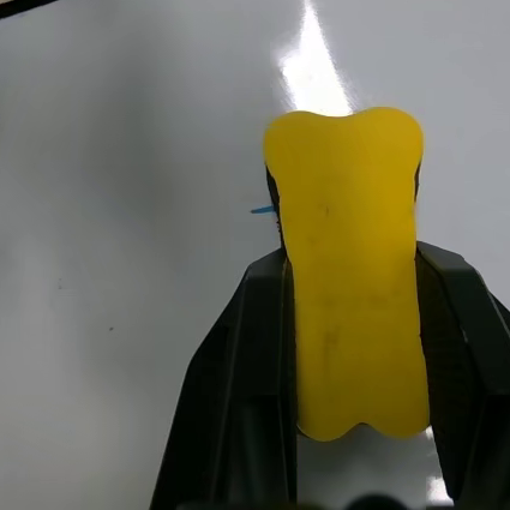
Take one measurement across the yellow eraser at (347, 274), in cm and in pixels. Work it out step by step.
Real size ≈ 6.1 cm
Endpoints: (342, 117), (353, 427)
Apparent size = √((353 - 342)² + (427 - 117)²) = 310 px
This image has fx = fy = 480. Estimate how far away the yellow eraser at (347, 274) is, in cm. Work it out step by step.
Distance = focal length × real size / apparent size = 480 × 6.1 / 310 = 9.4 cm
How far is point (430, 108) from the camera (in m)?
0.130
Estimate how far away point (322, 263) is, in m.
0.090
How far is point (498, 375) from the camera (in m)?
0.064
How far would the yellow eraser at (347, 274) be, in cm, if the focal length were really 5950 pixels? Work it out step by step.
Distance = focal length × real size / apparent size = 5950 × 6.1 / 310 = 117.1 cm
